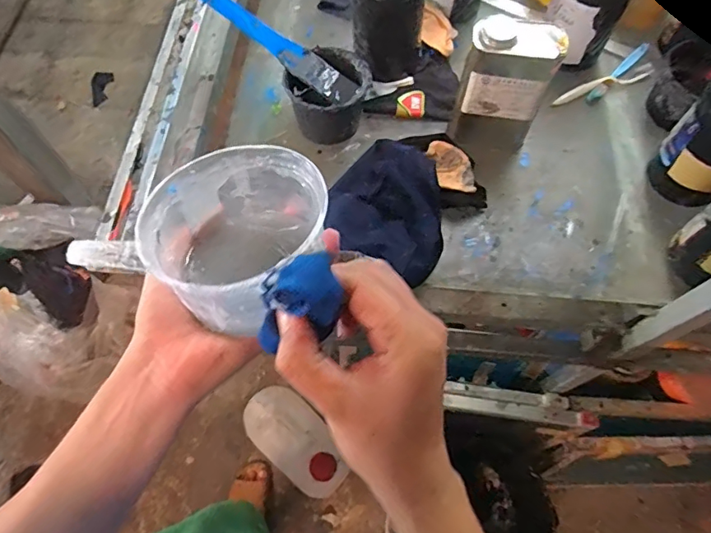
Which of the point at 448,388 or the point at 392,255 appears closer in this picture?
the point at 392,255

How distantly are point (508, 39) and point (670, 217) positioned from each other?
1.080 ft

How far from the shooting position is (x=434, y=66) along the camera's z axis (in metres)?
0.764

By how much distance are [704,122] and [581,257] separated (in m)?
0.209

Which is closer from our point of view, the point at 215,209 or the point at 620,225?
the point at 215,209

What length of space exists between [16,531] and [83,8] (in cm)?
193.2

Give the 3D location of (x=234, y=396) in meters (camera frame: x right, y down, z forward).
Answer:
(-0.321, 0.345, 1.326)

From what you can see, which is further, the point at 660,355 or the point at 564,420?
the point at 564,420

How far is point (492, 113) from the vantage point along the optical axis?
0.660m

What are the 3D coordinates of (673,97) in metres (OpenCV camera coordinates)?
(0.438, -0.233, 0.691)

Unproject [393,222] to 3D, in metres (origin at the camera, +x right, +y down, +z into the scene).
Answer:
(0.049, -0.056, 0.643)

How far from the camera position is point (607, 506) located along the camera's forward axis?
1173mm

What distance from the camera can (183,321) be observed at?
31.2 cm

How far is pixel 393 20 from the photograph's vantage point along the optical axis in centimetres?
67.6

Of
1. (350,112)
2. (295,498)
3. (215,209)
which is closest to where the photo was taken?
(215,209)

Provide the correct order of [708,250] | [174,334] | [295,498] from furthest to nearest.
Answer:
1. [295,498]
2. [708,250]
3. [174,334]

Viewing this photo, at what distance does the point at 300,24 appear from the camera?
80.8cm

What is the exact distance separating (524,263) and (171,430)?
1.612 feet

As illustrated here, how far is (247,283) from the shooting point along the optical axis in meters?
0.268

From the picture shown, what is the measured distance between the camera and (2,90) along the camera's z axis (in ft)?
5.312

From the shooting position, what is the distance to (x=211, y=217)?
348mm

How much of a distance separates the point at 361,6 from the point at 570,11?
0.291 metres

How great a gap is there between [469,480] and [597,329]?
0.588m
